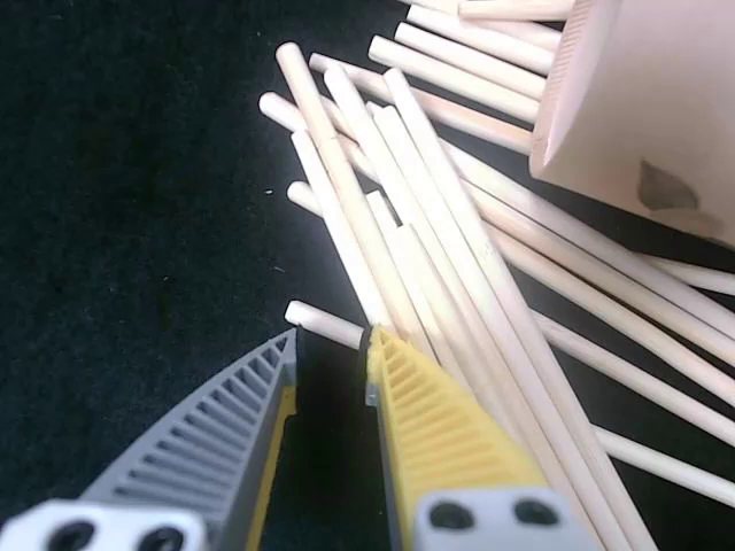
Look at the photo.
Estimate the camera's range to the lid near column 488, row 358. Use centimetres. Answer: I don't see any lid in this image.
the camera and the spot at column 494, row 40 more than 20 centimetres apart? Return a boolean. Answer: false
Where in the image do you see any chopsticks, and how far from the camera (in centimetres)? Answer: column 436, row 230, 14.2 centimetres
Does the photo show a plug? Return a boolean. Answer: false
